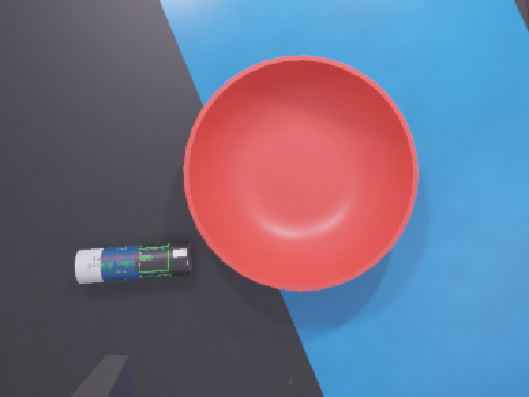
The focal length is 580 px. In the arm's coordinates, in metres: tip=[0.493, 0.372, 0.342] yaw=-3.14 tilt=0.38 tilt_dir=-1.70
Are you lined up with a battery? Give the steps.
Battery: at (132, 262)
Spot straight below the gripper: (288, 228)
Gap right in the picture ≈ -0.098 m
Gap up in the picture ≈ -0.019 m
Picture right, in the arm's axes = (cos(yaw), sin(yaw)) = (cos(-3.14), sin(-3.14)) = (-1.000, -0.002)
Picture up, in the arm's axes = (-sin(yaw), cos(yaw)) = (0.002, -1.000)
Move = gap right · picture right + gap up · picture up = -0.098 · (-1.000, -0.002) + (-0.019) · (0.002, -1.000) = (0.098, 0.019) m
New position = tip + move = (0.493, 0.372) + (0.098, 0.019) = (0.591, 0.391) m
Length of the move = √(0.098² + 0.019²) = 0.100 m
Lined up (within 0.02 m)? 0.100 ≥ 0.02, so no
